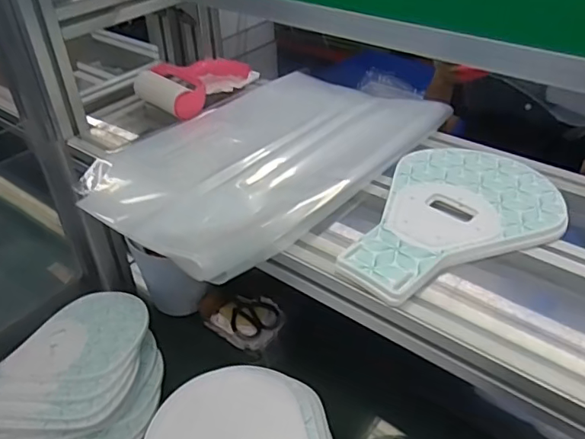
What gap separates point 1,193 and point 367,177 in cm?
178.0

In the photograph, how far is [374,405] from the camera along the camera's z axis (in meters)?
0.847

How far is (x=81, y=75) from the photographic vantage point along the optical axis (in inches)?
32.40

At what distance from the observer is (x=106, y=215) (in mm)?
564

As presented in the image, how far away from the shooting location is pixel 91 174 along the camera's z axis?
620mm

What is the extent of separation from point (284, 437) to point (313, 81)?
49.2cm

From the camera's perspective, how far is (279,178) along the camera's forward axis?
0.583m

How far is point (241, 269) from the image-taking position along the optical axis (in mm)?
478

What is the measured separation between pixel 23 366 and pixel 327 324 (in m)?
0.437

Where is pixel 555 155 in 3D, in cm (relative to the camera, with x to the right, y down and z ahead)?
(53.6, -13.1, 107.5)

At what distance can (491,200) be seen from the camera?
0.534 metres

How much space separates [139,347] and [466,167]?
19.29 inches

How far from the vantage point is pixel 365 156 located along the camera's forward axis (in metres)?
0.607

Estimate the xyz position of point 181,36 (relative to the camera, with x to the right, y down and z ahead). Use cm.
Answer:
(-18.1, -29.8, 85.0)

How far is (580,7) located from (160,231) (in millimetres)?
793

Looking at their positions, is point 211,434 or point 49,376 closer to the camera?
point 211,434

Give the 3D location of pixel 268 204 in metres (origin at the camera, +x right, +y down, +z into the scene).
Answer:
(-0.025, -0.016, 0.553)

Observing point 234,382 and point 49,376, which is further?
point 49,376

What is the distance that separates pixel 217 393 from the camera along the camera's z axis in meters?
0.583

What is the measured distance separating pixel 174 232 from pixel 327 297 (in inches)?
6.58

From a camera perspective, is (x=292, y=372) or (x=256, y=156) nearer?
(x=256, y=156)

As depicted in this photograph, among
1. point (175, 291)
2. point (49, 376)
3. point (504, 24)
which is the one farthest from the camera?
point (504, 24)

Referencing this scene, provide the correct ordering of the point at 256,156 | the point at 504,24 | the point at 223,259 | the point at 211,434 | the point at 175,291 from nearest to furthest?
the point at 223,259, the point at 211,434, the point at 256,156, the point at 175,291, the point at 504,24
